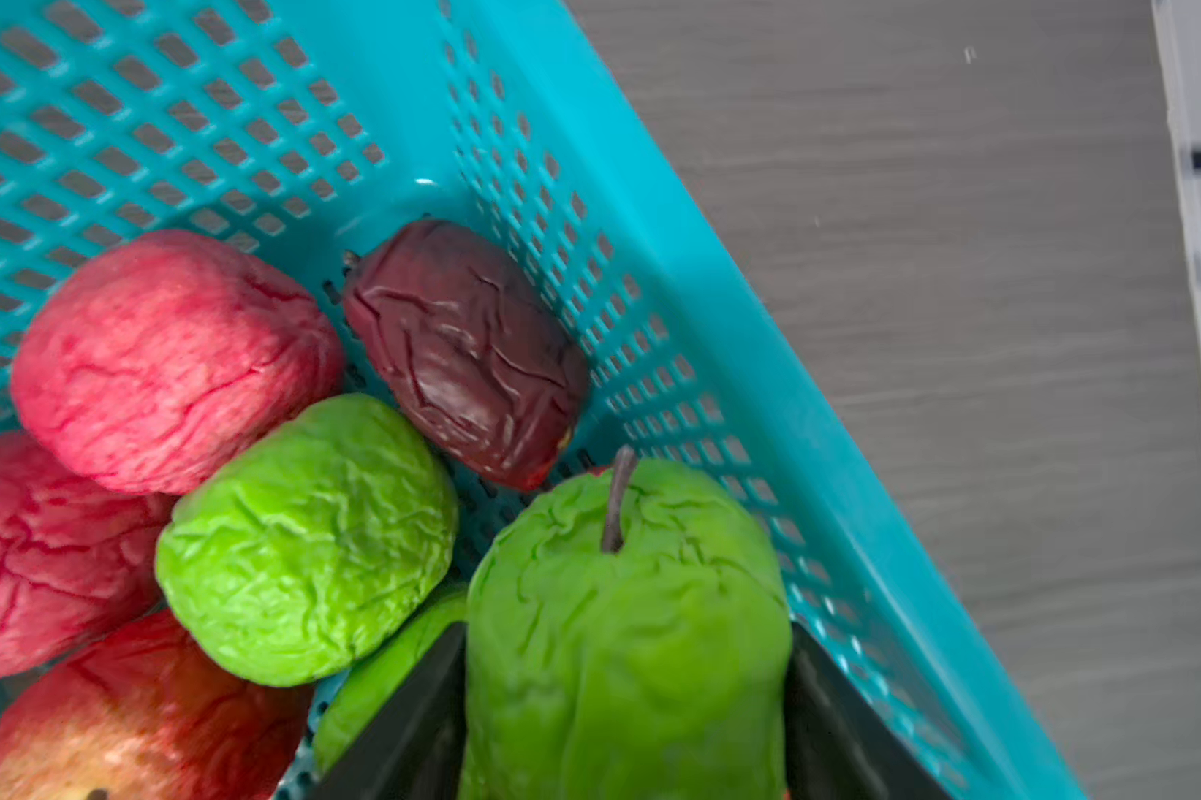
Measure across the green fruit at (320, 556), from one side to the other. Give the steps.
True span ~ 5.8 cm
Opposite edges: (244, 452), (382, 641)
Apparent span = sqrt((382 - 244)**2 + (641 - 452)**2) = 234 px
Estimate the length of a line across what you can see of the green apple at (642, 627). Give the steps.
True span ~ 5.2 cm
Opposite edges: (468, 620), (790, 633)
Apparent span = sqrt((790 - 468)**2 + (633 - 620)**2) = 322 px
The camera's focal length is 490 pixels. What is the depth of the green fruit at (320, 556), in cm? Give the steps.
Depth = focal length * true span / apparent span = 490 * 5.8 / 234 = 12.1 cm
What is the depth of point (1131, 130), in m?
0.22
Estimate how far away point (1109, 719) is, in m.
0.20
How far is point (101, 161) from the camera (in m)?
0.14
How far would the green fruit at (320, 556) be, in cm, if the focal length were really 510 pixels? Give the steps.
Depth = focal length * true span / apparent span = 510 * 5.8 / 234 = 12.6 cm
